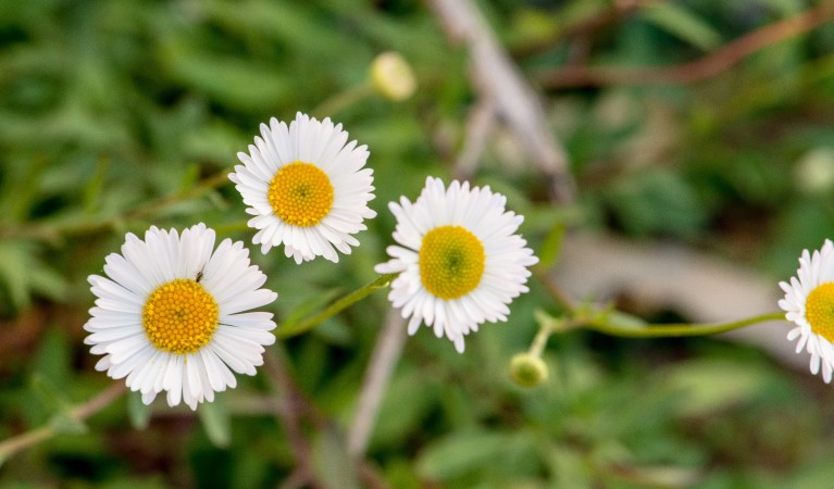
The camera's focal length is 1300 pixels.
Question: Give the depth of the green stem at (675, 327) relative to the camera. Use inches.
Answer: Estimated at 5.4 in.

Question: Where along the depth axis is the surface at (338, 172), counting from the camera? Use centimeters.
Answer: Depth: 13.1 cm.

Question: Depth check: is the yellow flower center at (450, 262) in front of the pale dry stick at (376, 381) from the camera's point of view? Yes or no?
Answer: Yes.

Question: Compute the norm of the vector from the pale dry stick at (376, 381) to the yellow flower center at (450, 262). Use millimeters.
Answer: Straight line: 48 mm.

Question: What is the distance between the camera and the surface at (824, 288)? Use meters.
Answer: Estimated at 0.134 m.

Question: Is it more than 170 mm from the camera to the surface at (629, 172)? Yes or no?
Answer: Yes.

